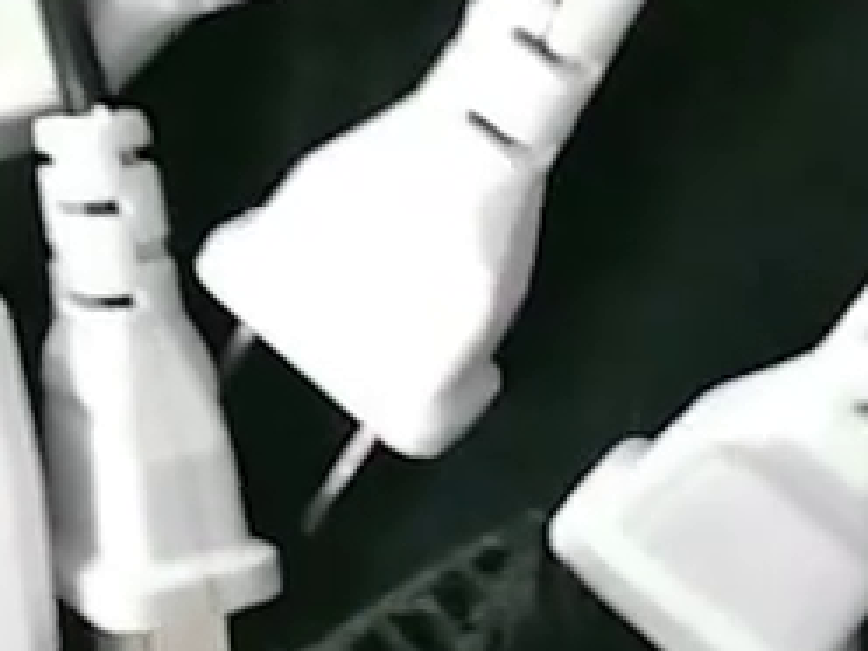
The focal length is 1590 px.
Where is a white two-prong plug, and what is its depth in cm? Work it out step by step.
Pixel: (162, 565)
Opposite edges: (52, 453), (219, 403)
Apparent size = sqrt((219 - 52)^2 + (453 - 403)^2) = 174 px
Real size: about 1.3 cm
Distance = focal length * real size / apparent size = 1590 * 1.3 / 174 = 11.9 cm
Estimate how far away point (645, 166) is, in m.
0.125
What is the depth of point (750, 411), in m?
0.111
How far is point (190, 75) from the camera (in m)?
0.131
